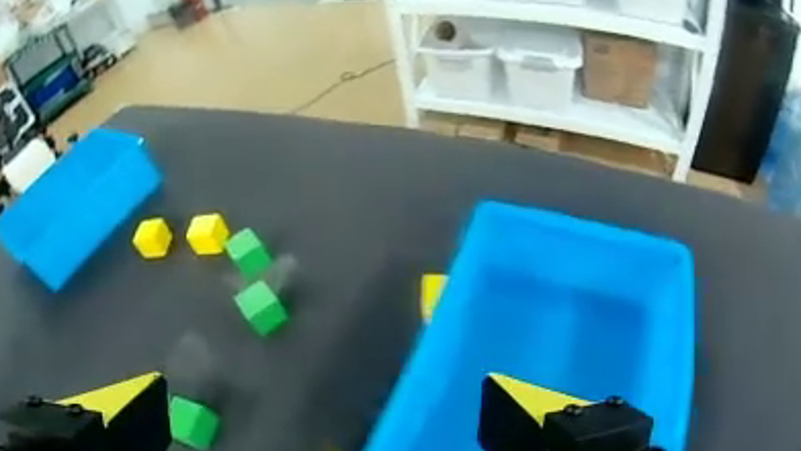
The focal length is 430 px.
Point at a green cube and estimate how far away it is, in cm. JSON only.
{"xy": [259, 304], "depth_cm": 34.8}
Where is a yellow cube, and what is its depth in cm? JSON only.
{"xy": [209, 232], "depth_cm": 42.5}
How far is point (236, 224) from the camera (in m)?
0.47
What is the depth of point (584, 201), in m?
0.38
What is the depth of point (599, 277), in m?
0.29
